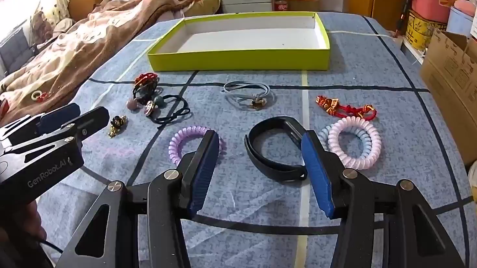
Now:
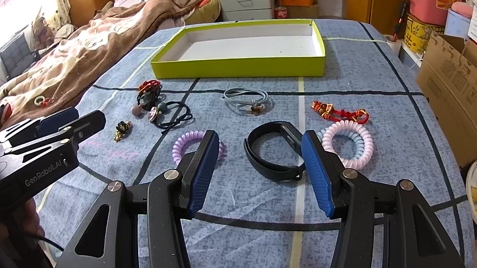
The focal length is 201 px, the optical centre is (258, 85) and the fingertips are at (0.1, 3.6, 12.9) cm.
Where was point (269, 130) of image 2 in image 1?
[272, 126]
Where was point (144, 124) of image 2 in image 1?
[140, 118]
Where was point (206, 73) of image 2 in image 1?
[205, 66]
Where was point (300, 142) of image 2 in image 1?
[302, 140]
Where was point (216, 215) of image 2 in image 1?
[215, 217]
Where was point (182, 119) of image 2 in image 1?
[179, 114]
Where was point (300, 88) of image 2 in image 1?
[304, 82]
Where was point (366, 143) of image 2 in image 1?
[374, 141]
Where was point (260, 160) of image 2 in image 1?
[262, 158]
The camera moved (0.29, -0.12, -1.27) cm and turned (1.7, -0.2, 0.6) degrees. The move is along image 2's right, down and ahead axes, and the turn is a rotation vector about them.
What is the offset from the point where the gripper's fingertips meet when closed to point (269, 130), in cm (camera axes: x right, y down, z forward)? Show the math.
Match in image 1: (272, 126)
Lens distortion: small
Without the rotation = (272, 126) rotated by (-1.7, 0.2, -0.6) degrees = (273, 132)
Disparity in x = 273 - 269 = 4 px, too small to triangulate
Estimated depth ~ 19.7 cm
Right of the camera = (x - centre x) * depth / focal length = (269 - 258) * 19.7 / 201 = 1.1 cm
Down from the camera = (y - centre y) * depth / focal length = (130 - 85) * 19.7 / 201 = 4.4 cm
From the fingertips = (right, down, depth) - fingertips = (1.1, 4.4, 19.7) - (0.1, 3.6, 12.9) = (1.0, 0.8, 6.8) cm
Is that point where the fingertips would close? no
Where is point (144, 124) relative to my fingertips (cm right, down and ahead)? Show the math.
Match in image 1: (140, 118)
Lens distortion: too large to triangulate
Estimated depth ~ 22.7 cm
Right of the camera ~ -14.8 cm
Down from the camera ~ 5.0 cm
From the fingertips = (right, down, depth) - fingertips = (-14.8, 5.0, 22.7) - (0.1, 3.6, 12.9) = (-14.9, 1.4, 9.8) cm
Is that point where the fingertips would close? no
